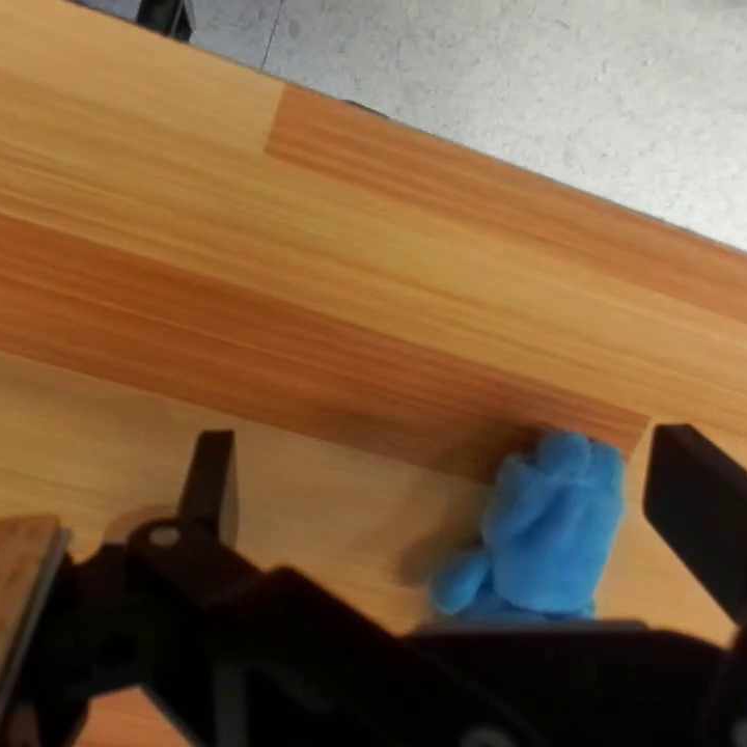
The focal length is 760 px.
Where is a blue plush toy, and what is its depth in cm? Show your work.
Location: (525, 579)
Edge pixels: (483, 516), (609, 551)
Size in the image = sqrt((609 - 483)^2 + (551 - 516)^2) = 131 px
Real size: about 3.0 cm
Distance = focal length * real size / size in the image = 760 * 3.0 / 131 = 17.4 cm
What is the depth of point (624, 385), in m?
0.200
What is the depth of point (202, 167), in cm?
17.0
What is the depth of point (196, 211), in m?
0.173
